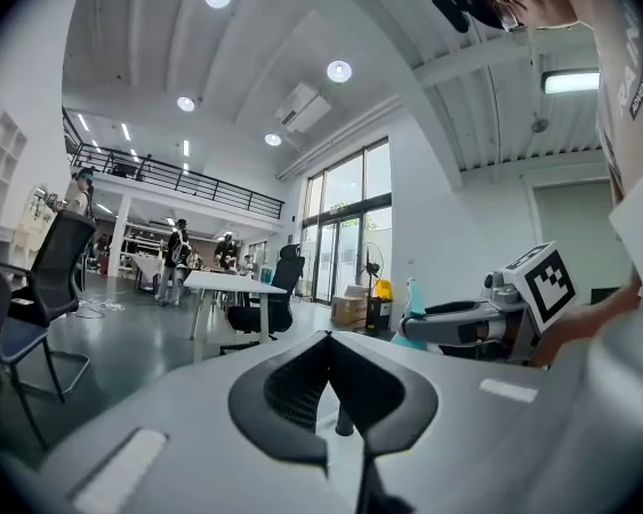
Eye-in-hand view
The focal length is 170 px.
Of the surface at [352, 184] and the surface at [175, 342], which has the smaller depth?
the surface at [175, 342]
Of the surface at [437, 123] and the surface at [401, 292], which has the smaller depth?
the surface at [437, 123]
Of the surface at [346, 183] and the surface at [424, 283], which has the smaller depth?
the surface at [424, 283]
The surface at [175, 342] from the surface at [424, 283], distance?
about 3.35 m
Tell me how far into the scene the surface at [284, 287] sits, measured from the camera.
about 1.53 m
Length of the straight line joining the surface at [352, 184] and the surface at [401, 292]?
about 3.10 m
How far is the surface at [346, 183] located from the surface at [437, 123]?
about 3.48 m
